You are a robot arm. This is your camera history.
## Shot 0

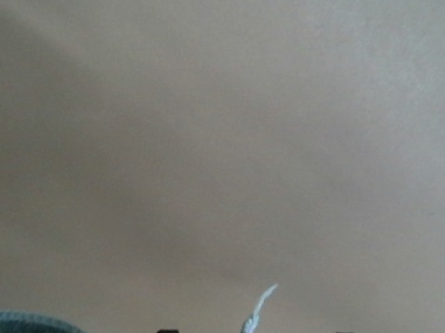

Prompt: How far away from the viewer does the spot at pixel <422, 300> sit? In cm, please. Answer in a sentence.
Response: Relative to the camera, the spot at pixel <422, 300> sits at a depth of 60.6 cm.

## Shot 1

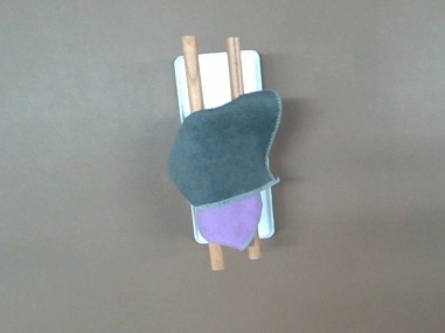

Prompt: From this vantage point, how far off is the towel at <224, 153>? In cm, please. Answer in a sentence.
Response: From the lens, the towel at <224, 153> is about 46.8 cm away.

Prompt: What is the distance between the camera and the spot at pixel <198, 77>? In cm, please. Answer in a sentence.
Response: The estimated depth of the spot at pixel <198, 77> from the camera is 46.2 cm.

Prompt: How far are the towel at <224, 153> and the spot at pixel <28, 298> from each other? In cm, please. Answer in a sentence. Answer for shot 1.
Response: The real-world distance between the towel at <224, 153> and the spot at pixel <28, 298> is approximately 36.2 cm.

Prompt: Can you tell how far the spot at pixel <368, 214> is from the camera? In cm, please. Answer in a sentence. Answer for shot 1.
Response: The spot at pixel <368, 214> lies at roughly 58.7 cm from the camera.

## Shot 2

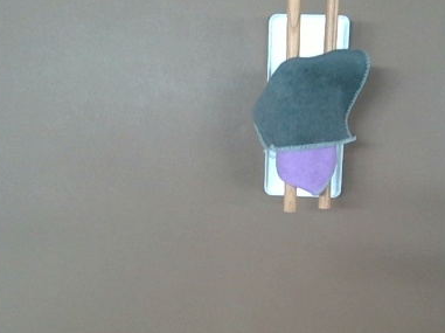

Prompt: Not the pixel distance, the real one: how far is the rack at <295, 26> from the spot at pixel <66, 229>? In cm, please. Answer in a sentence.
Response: Between the rack at <295, 26> and the spot at pixel <66, 229>, the distance is 43.8 cm.

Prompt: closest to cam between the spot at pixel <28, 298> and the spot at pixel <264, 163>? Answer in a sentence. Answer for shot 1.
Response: Of the two, the spot at pixel <28, 298> and the spot at pixel <264, 163>, the one nearest the camera is the spot at pixel <264, 163>.

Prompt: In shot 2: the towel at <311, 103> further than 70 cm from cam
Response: no

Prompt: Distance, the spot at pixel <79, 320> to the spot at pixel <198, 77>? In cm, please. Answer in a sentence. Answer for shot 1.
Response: Measured point to point, the spot at pixel <79, 320> and the spot at pixel <198, 77> are 38.1 cm apart.

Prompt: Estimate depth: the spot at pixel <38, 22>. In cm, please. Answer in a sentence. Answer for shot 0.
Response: From where the picture was taken, the spot at pixel <38, 22> is about 39.5 cm away.

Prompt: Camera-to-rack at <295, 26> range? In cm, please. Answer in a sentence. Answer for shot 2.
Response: The camera sees the rack at <295, 26> at a depth of 48.2 cm.

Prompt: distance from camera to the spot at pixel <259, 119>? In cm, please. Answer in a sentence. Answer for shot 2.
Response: The estimated depth of the spot at pixel <259, 119> from the camera is 50.9 cm.

